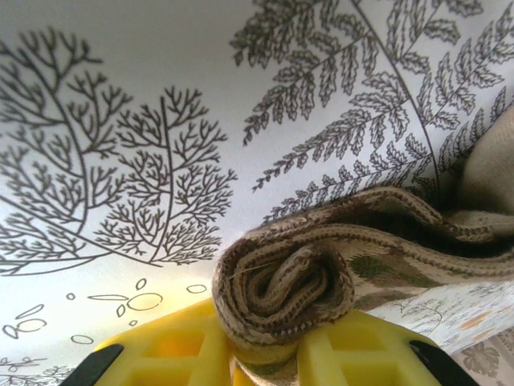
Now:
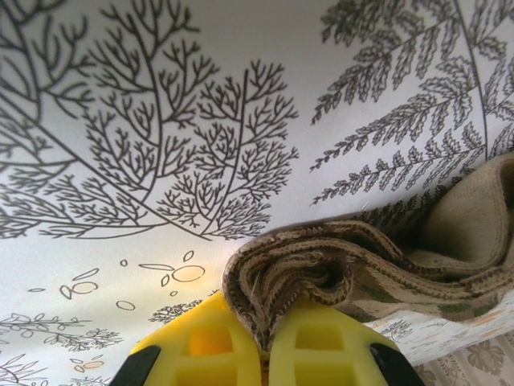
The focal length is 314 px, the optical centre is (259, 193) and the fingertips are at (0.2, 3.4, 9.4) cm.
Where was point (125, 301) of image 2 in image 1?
[81, 335]
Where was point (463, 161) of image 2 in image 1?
[412, 171]
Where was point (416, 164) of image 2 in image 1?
[364, 177]
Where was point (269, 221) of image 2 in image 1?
[221, 243]
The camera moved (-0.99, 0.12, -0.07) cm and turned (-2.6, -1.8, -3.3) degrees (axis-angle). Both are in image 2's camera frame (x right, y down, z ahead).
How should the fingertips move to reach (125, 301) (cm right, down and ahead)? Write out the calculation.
Match in image 1: (81, 335)
Lens distortion: small
Corrected for the turn = (81, 335) rotated by (2.6, 1.8, 3.3) degrees = (90, 306)
Shift in x = 90 − 125 = -35 px
Pixels from centre = 90 − 259 = -169 px
Depth = (focal length × move right − pixels from centre × move ahead) ÷ shift = (314 × (-0.99) − (-169) × (-0.07)) ÷ (-35) = (-310.86 − 11.83) ÷ (-35) = -322.69 ÷ (-35) = 9.2 cm
Right of the camera = (x − centre x) × depth ÷ focal length = (125 − 259) × 9.2 ÷ 314 = -3.9 cm
Down from the camera = (y − centre y) × depth ÷ focal length = (301 − 193) × 9.2 ÷ 314 = 3.2 cm
Offset = (right, down, depth) − fingertips = (-3.9, 3.2, 9.2) − (0.2, 3.4, 9.4) = (-4.1, -0.2, -0.2) cm
Between the fingers? maybe
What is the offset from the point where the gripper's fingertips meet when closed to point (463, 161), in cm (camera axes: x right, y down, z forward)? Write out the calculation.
Match in image 1: (412, 171)
Lens distortion: small
Corrected for the turn = (412, 171) rotated by (2.6, 1.8, 3.3) degrees = (426, 165)
Shift in x = 426 − 463 = -37 px
Pixels from centre = 426 − 259 = 167 px
Depth = (focal length × move right − pixels from centre × move ahead) ÷ shift = (314 × (-0.99) − 167 × (-0.07)) ÷ (-37) = (-310.86 − (-11.69)) ÷ (-37) = -299.17 ÷ (-37) = 8.1 cm
Right of the camera = (x − centre x) × depth ÷ focal length = (463 − 259) × 8.1 ÷ 314 = 5.3 cm
Down from the camera = (y − centre y) × depth ÷ focal length = (161 − 193) × 8.1 ÷ 314 = -0.8 cm
Offset = (right, down, depth) − fingertips = (5.3, -0.8, 8.1) − (0.2, 3.4, 9.4) = (5.1, -4.2, -1.3) cm
Between the fingers? no
